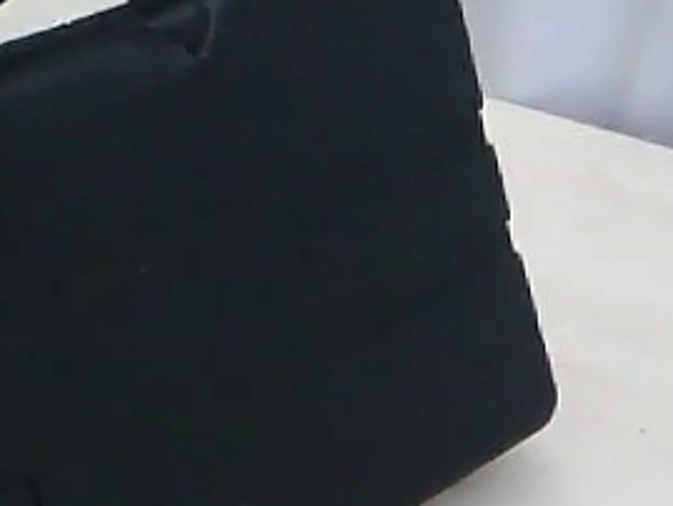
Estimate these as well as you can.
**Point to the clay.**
I don't see the clay anywhere in the frame.

